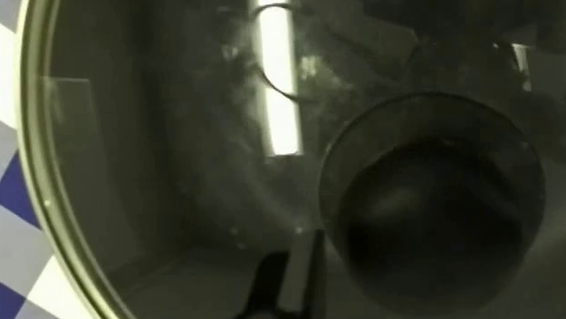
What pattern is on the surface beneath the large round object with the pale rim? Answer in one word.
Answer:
Checkered
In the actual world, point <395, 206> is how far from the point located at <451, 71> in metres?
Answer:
0.149 m.
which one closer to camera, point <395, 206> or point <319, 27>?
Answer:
Point <395, 206>.
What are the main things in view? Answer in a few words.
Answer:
Large round shiny object, dark round shape, checkered surface, gripper
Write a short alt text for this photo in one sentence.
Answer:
A dim close-up of a large, shiny round object reflecting a bright strip of light, with a dark round shape within its rim.
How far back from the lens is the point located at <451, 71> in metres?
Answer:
0.282 m.
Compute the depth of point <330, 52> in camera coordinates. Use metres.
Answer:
0.290 m.
